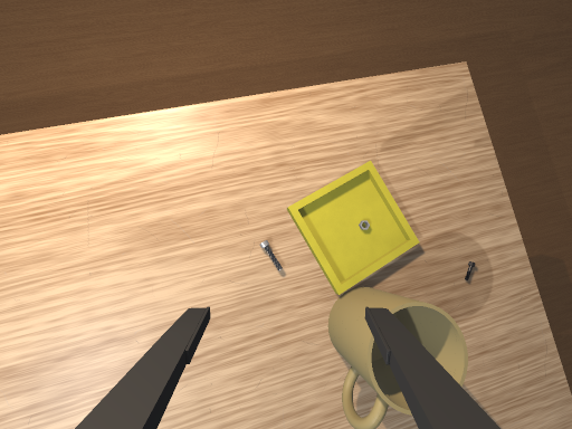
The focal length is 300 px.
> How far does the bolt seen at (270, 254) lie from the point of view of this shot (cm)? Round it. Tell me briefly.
The camera is separated from the bolt seen at (270, 254) by 31 centimetres.
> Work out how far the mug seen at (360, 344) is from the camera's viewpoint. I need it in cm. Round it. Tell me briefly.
Looking through the camera, the mug seen at (360, 344) is about 23 centimetres away.
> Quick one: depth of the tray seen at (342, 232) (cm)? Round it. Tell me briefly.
From the viewpoint of this photo, the tray seen at (342, 232) is 33 centimetres away.
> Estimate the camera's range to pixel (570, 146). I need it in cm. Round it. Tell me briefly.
The z-distance from the camera to pixel (570, 146) is 151 centimetres.
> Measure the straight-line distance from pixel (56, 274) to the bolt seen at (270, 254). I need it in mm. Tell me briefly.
As the crow flies, pixel (56, 274) to the bolt seen at (270, 254) is 207 millimetres.
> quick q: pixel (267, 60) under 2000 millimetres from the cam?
yes
